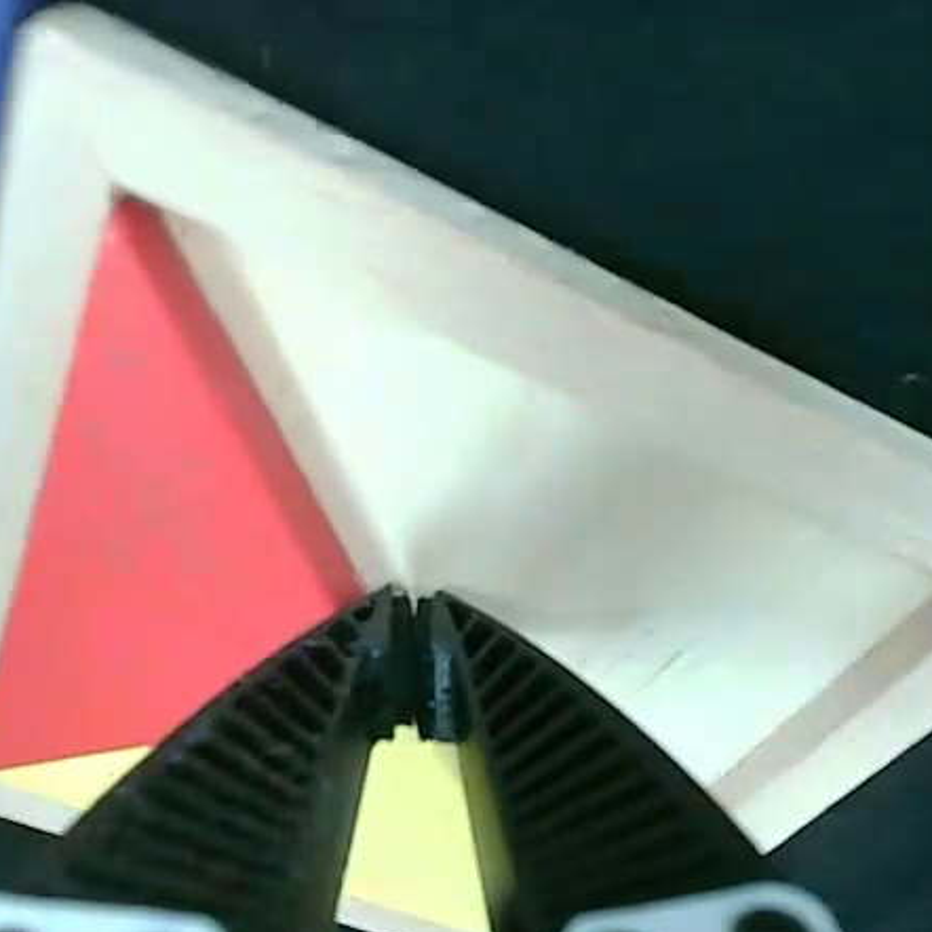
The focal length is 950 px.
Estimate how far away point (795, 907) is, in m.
0.078
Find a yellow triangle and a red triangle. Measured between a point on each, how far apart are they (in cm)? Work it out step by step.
Yellow triangle: pixel (412, 859), depth ≈ 17.3 cm
Red triangle: pixel (182, 549), depth ≈ 12.4 cm
Gap in the image plane ≈ 6.5 cm
Depth gap = 17.3 - 12.4 = 4.9 cm
Straight-line distance = sqrt(gap in the image plane^2 + depth gap^2) = sqrt(6.5^2 + 4.9^2) = 8.1 cm
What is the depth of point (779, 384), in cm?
10.7
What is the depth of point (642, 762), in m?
0.096
